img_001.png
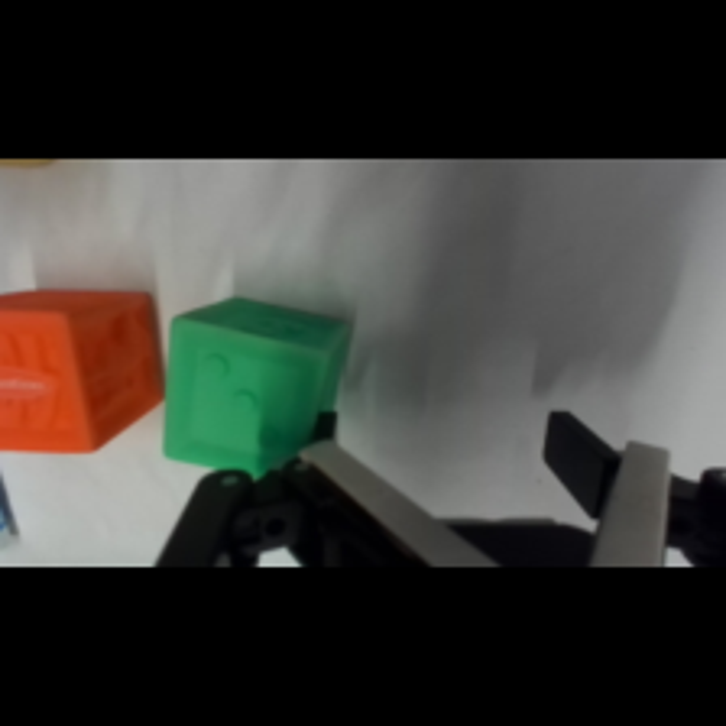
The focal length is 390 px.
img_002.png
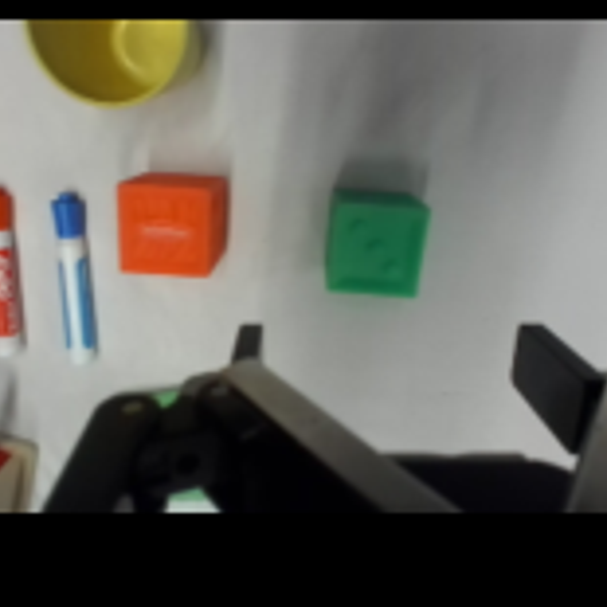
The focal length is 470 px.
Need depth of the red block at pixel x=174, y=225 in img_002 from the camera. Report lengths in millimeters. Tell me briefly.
274mm from the camera.
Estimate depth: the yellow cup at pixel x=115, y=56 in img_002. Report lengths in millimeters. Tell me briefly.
282mm.
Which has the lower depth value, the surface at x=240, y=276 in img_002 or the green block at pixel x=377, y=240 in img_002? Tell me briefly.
The green block at pixel x=377, y=240 in img_002 sits closer.
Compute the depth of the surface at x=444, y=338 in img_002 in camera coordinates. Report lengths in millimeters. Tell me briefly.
Estimated at 350mm.
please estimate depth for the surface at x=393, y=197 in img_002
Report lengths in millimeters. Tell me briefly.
About 291mm from the camera.
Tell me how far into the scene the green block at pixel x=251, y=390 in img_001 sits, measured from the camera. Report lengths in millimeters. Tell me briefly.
The camera is 130mm from the green block at pixel x=251, y=390 in img_001.
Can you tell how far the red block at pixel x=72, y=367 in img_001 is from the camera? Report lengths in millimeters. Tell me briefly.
The depth is 137mm.
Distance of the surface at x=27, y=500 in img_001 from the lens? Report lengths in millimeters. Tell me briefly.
Approximately 213mm.
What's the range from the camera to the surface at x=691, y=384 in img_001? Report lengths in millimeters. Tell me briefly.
Estimated at 180mm.
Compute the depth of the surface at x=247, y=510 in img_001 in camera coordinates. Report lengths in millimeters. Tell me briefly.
It's roughly 96mm from the lens.
